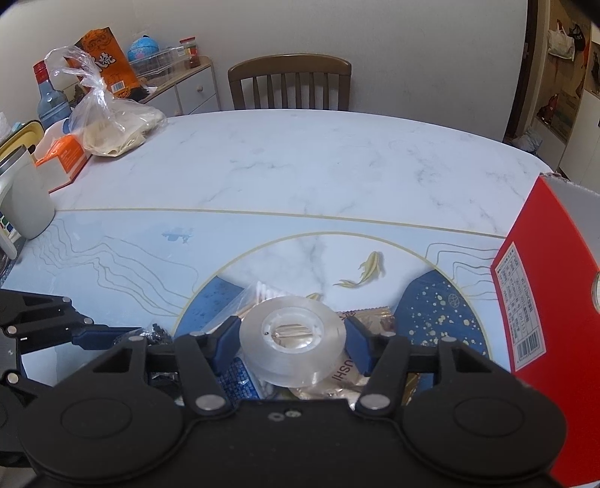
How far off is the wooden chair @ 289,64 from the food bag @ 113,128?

684 mm

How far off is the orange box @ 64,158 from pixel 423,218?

561 mm

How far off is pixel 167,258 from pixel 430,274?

226 mm

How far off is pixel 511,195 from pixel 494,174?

45 mm

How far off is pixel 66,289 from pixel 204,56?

1056 mm

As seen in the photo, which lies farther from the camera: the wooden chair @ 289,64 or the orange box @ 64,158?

The wooden chair

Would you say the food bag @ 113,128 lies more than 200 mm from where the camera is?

Yes

